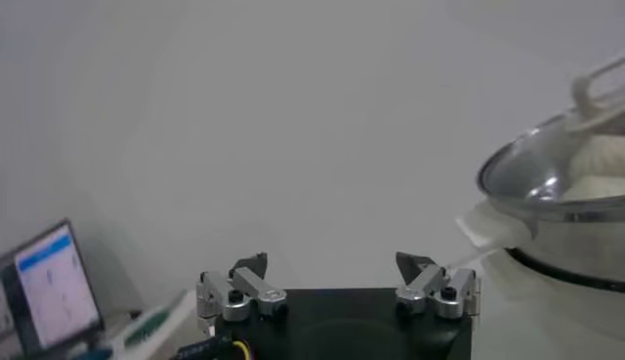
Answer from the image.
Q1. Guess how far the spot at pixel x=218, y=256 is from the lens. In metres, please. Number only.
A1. 0.701

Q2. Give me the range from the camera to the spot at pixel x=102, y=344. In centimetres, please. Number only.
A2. 49.9

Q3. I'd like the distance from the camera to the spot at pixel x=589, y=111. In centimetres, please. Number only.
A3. 38.8

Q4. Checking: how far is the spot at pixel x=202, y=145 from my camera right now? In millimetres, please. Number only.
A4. 660

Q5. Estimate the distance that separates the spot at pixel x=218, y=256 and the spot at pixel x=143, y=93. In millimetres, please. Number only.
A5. 377

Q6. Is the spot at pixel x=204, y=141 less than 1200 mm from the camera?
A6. Yep.

